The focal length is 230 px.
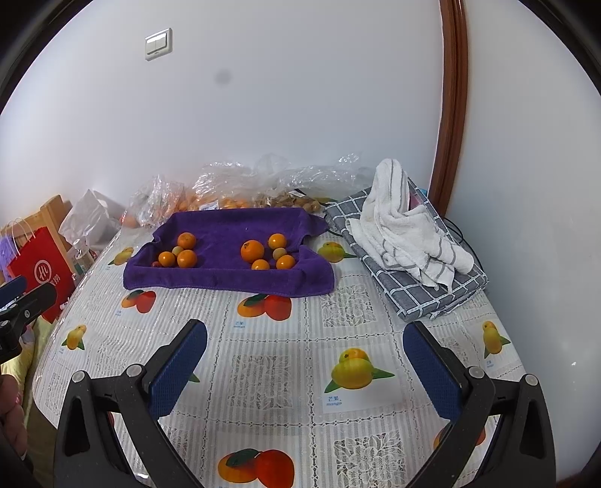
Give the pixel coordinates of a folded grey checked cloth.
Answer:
(420, 293)

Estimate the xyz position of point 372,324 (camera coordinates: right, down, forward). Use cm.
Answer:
(9.8, 10.0, 31.5)

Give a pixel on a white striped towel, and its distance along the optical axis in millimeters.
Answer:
[406,225], 358 millimeters

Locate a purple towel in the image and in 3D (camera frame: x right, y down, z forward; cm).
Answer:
(233,280), at (-11.5, 4.0, 35.9)

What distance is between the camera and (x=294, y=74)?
0.438 metres

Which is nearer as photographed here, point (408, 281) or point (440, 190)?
point (408, 281)

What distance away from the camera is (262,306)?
0.346 m

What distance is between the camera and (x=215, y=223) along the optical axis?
20.19 inches

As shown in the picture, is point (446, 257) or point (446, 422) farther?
point (446, 257)

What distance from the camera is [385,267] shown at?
369 mm

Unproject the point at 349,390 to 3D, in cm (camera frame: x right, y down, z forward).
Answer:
(5.3, 16.1, 23.9)

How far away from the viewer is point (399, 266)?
362 millimetres

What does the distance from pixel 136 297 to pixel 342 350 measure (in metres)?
0.373

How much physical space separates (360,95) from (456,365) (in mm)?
609

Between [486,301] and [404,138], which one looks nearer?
[486,301]

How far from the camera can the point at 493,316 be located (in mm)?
304

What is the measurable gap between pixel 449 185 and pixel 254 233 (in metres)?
0.561

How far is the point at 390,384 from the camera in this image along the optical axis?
23.9 cm

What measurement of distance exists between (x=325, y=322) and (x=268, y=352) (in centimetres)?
9.1

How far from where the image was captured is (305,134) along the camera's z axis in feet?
1.766
